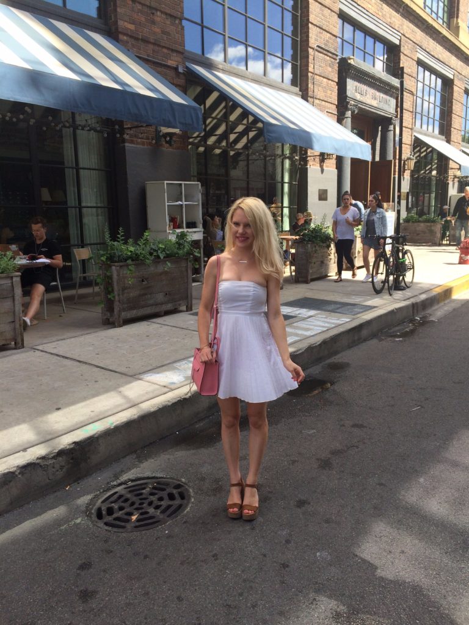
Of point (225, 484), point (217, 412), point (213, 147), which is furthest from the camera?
point (213, 147)

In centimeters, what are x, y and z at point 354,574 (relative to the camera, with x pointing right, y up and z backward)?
(57, -126, -242)

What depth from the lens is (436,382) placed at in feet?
17.0

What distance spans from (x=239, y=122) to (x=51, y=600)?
12.2 metres

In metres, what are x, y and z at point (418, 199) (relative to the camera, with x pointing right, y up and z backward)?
(8.50, 5.25, -23.42)

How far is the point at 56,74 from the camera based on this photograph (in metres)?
6.21

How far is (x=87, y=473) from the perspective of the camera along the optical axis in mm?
3516

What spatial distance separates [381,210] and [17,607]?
9115 millimetres

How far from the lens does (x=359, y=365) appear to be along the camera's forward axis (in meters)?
5.92

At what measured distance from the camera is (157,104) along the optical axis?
7.60 metres

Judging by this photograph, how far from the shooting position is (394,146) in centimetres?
1900

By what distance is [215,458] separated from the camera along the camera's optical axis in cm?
371

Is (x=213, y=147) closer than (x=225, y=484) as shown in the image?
No

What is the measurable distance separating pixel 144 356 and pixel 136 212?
481 centimetres

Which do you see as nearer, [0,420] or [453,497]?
[453,497]

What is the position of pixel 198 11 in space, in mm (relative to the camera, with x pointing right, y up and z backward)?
(-788, 6637, -11156)

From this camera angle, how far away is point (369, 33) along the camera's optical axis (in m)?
17.1

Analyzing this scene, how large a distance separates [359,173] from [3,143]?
14001mm

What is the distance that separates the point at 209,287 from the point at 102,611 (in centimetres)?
169

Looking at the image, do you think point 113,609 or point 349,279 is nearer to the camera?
point 113,609

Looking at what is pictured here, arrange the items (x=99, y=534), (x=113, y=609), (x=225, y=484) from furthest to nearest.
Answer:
(x=225, y=484)
(x=99, y=534)
(x=113, y=609)

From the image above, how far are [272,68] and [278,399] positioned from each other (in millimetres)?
11298

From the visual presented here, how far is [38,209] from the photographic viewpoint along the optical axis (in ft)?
27.7
